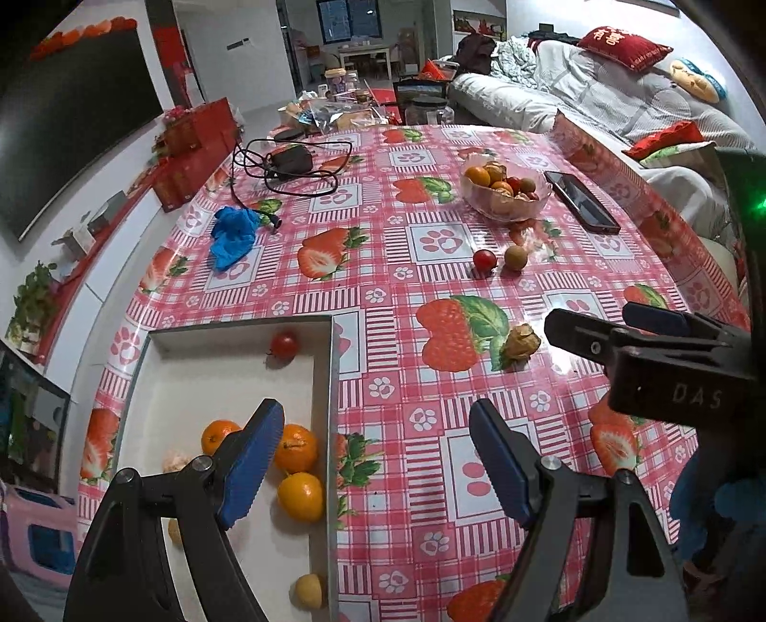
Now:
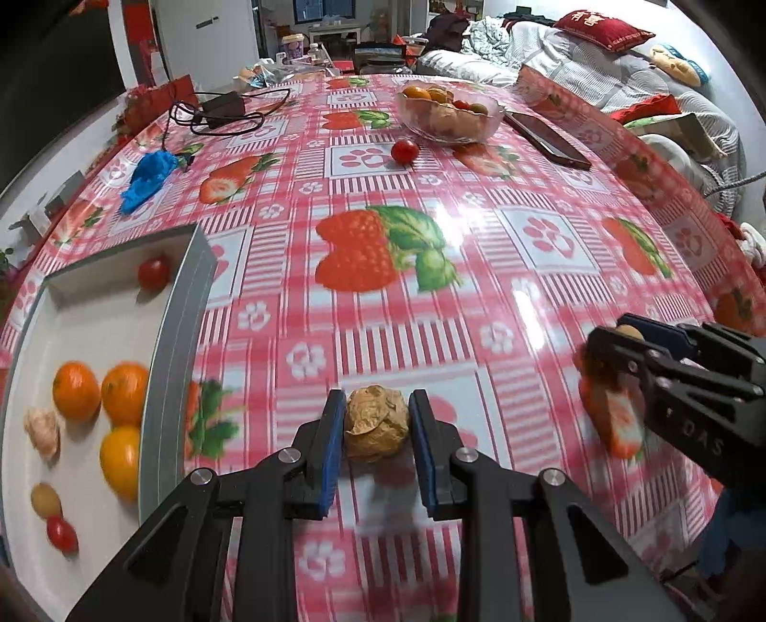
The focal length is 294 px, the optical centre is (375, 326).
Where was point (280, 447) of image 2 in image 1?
[410, 477]
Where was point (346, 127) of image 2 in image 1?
[417, 200]
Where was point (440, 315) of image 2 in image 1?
[505, 386]
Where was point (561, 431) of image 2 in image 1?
[577, 462]
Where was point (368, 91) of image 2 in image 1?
[424, 148]
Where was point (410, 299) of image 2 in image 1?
[486, 375]
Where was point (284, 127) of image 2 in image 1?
[360, 195]
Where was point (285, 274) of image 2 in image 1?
[399, 356]
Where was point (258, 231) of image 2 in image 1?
[369, 315]
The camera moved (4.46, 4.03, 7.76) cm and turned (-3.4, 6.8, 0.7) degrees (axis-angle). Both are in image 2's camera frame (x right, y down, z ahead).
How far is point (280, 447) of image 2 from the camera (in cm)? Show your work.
Same point in image 1: (410, 477)
Lens distortion: too large to triangulate
Estimated depth ≈ 11.7 cm
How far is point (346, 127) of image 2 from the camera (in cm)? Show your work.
Same point in image 1: (417, 200)
Lens distortion: too large to triangulate
Estimated depth ≈ 28.7 cm
